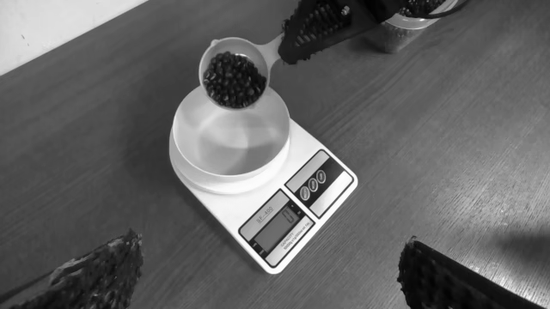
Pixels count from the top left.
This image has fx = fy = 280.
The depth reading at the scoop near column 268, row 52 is 0.24 meters.
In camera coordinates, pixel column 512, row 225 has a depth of 0.33 meters.
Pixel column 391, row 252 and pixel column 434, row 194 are 0.10 meters apart.
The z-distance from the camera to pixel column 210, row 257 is 0.31 meters.
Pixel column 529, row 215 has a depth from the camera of 0.34 meters.
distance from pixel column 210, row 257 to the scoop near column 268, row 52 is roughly 0.22 meters
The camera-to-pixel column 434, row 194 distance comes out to 0.35 meters.
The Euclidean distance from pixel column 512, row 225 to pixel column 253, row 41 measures 0.44 meters.
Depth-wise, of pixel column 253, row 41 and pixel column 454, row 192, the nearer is pixel column 454, row 192.
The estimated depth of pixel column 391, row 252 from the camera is 0.31 meters.
